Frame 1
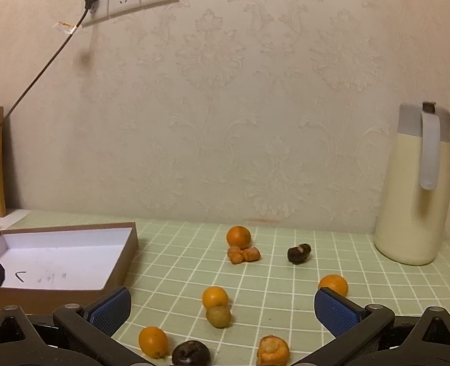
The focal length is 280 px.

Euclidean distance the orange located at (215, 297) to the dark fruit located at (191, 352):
91 millimetres.
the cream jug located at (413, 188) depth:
367 millimetres.
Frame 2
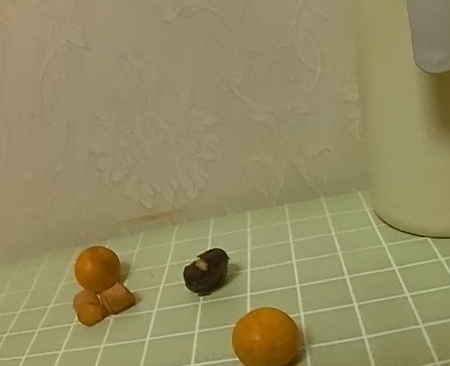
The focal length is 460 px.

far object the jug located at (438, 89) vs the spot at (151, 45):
The spot at (151, 45).
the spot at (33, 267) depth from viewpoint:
483 millimetres.
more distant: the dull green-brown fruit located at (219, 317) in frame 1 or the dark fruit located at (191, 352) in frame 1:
The dull green-brown fruit.
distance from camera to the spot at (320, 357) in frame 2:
266 millimetres.
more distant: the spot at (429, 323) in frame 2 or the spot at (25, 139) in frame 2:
The spot at (25, 139) in frame 2.
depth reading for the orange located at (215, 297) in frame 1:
311 millimetres.
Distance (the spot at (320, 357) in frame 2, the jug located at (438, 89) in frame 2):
201 millimetres.
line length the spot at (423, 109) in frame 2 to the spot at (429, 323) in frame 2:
151 millimetres.
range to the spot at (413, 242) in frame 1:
379 millimetres.
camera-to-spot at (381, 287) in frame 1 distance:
345 millimetres.
